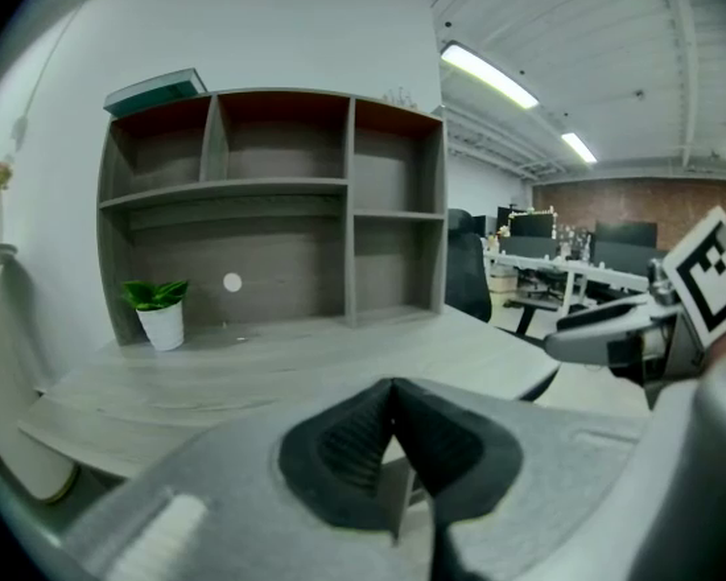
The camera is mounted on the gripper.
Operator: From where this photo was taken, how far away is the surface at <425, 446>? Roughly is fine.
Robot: 8 centimetres
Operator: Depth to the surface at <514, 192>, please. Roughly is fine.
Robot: 344 centimetres
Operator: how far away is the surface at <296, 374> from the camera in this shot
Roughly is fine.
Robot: 32 centimetres
